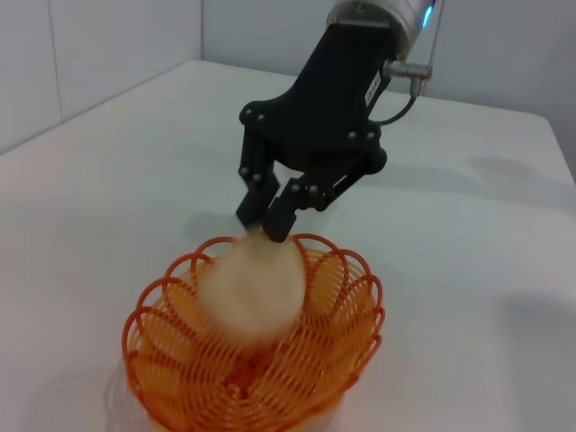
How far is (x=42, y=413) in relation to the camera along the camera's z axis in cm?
31.6

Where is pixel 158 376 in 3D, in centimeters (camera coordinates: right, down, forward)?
(-7.2, 9.3, 32.2)

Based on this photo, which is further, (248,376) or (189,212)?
(189,212)

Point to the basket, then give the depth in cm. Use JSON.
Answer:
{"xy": [351, 334], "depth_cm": 35.3}

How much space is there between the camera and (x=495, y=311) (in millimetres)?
432

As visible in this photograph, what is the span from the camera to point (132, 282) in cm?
41.8

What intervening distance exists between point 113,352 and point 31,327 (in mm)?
61

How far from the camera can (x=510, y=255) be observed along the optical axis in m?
0.504

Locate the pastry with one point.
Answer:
(253, 288)

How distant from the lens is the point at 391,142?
2.339ft

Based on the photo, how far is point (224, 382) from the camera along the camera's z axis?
1.088ft

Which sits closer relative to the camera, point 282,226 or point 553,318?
point 282,226

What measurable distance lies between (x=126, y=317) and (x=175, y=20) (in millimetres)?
592

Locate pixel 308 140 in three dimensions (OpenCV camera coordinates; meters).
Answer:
(0.015, -0.043, 0.305)

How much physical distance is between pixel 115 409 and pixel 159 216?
0.210 meters

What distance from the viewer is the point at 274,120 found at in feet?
1.032

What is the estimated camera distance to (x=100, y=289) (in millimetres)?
408

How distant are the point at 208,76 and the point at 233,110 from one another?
154mm

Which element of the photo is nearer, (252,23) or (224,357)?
(224,357)
